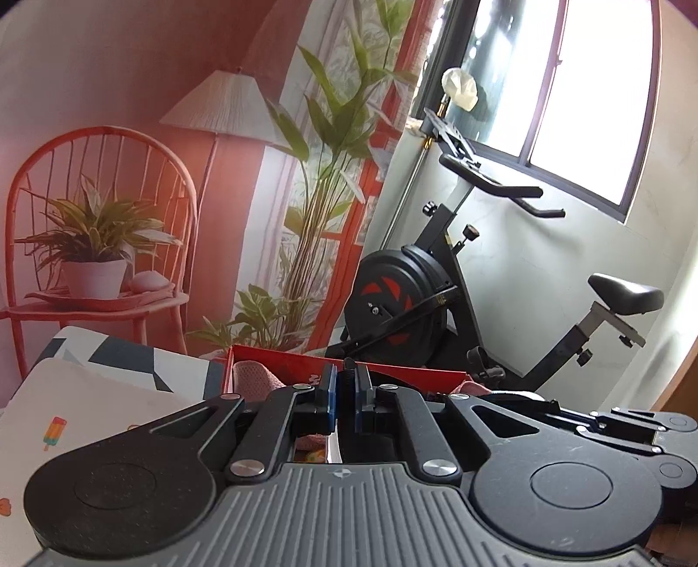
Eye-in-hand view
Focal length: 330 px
camera range to the spot at [532, 325] (cm)	106.9
the spot at [183, 100] vs the spot at [375, 413] nearer	spot at [375, 413]
the spot at [548, 130] distance from viewpoint (cm)	106.3
